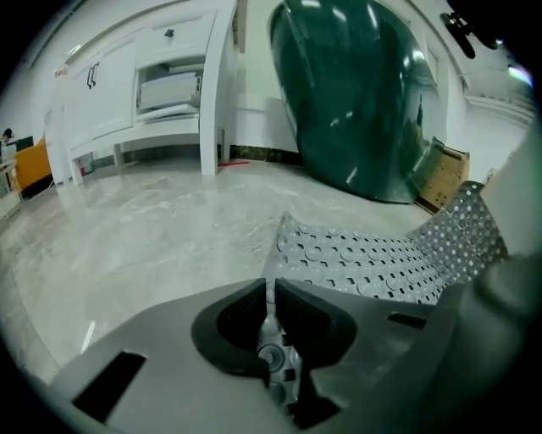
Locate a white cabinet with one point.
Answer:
[152,85]

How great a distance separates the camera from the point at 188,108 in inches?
12.23

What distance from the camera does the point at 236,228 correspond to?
20.4 cm

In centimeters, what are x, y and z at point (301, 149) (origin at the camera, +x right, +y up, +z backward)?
(14.5, 30.6, -53.5)

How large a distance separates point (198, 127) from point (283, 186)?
0.359 metres

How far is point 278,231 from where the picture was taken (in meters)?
0.208

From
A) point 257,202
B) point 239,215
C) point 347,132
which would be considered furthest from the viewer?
point 347,132

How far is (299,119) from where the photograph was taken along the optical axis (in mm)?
431

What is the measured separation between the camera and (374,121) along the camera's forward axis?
0.918ft

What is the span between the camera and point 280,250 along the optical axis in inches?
6.83

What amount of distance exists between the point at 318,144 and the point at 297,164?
1.518ft

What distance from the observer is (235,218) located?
0.749ft

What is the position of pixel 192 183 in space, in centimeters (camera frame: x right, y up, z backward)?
(-24.2, 10.5, -36.1)

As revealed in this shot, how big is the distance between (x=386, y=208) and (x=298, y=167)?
57.5 centimetres

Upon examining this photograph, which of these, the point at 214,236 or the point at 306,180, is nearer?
the point at 214,236

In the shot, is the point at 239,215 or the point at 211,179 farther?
the point at 211,179

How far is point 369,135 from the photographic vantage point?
0.315 meters

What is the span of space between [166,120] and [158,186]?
24.5 centimetres
